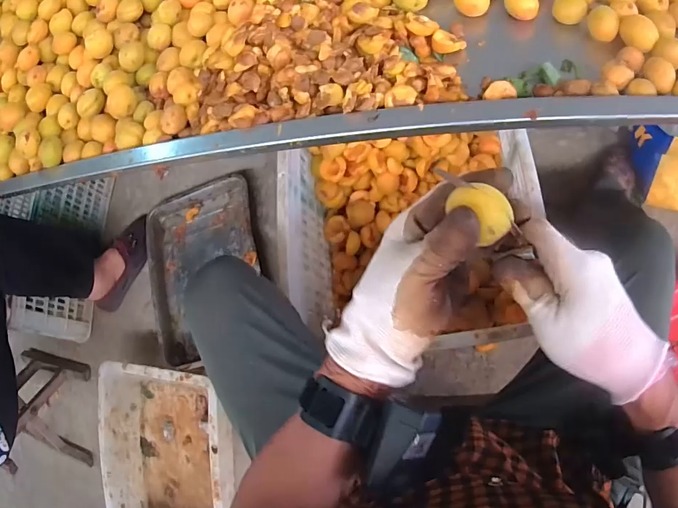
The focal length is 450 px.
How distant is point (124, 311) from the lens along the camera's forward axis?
101.4cm

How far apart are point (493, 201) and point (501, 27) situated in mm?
368

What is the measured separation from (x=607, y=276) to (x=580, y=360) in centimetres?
5.5

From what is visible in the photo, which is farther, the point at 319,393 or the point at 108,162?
the point at 108,162

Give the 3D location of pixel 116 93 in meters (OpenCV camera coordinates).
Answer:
(-0.317, -0.208, 0.530)

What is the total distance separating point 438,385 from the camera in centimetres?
79.6

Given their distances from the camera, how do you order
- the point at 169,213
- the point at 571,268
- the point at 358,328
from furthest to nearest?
the point at 169,213, the point at 358,328, the point at 571,268

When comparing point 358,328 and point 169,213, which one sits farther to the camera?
point 169,213

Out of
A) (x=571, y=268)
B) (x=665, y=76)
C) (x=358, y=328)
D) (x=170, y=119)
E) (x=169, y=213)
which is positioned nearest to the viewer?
(x=571, y=268)

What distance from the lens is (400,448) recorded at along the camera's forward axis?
0.262m

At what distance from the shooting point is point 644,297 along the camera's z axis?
361 millimetres

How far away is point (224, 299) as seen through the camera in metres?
0.482

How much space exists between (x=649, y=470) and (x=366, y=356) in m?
0.221

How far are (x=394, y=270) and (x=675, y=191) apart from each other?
773 mm

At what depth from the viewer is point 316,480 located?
0.288 m

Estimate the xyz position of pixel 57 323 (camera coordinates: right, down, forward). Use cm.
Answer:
(-72.3, 18.6, 95.4)

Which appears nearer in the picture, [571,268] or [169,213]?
[571,268]

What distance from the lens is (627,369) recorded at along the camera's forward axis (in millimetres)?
215

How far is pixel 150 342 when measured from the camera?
975mm

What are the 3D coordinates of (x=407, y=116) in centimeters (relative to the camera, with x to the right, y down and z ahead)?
(6.5, -13.5, 41.7)

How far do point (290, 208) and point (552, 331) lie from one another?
47.3cm

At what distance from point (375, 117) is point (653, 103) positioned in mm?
304

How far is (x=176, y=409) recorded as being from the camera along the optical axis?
925 mm
